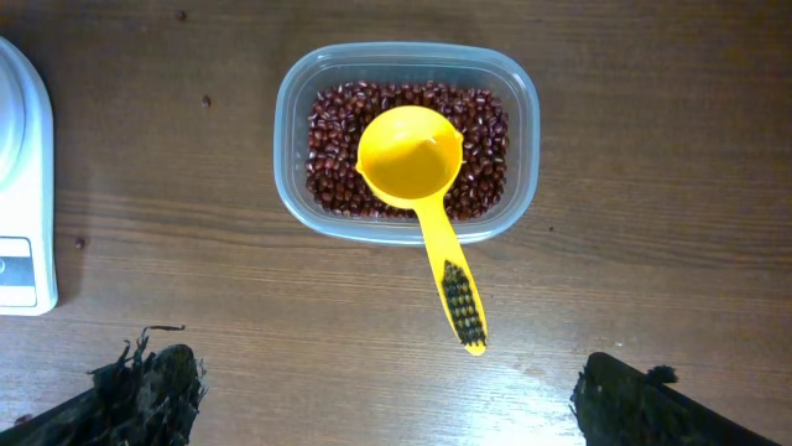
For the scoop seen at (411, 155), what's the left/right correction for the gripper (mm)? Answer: 11 right
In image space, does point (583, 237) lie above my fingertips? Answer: Yes
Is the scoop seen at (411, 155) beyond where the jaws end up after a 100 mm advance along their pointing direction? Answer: Yes
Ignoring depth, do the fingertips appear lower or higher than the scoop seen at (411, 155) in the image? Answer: Lower
